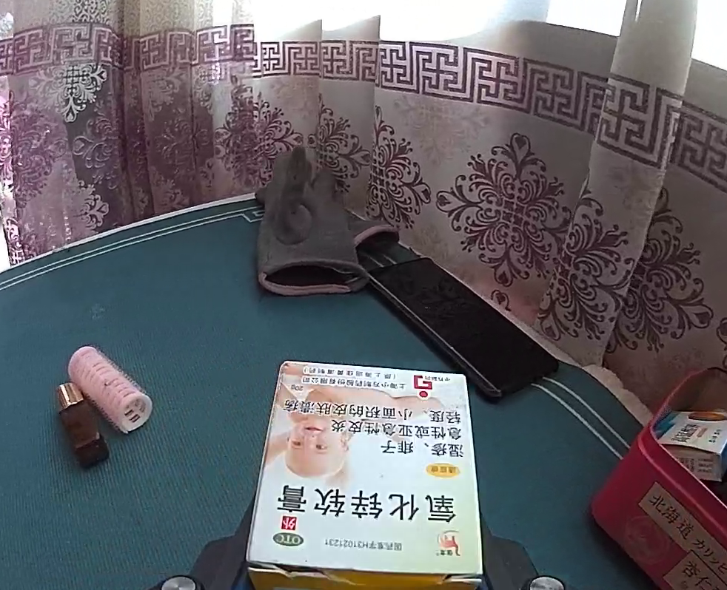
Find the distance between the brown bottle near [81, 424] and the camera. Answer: Approximately 21.5 cm.
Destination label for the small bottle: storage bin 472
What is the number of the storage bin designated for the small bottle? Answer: The designated storage bin is number 472.
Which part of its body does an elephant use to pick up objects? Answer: Its trunk
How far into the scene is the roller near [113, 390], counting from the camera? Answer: It's 23.4 cm away.
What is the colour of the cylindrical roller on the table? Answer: Pale pink
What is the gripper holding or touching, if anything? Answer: A box of ointment
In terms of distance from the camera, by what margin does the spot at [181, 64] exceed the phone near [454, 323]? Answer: The spot at [181, 64] is farther by 12.0 cm.
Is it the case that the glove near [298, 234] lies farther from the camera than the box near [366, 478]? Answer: yes
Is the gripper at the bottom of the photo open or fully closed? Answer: The gripper is open, with its jaws apart.
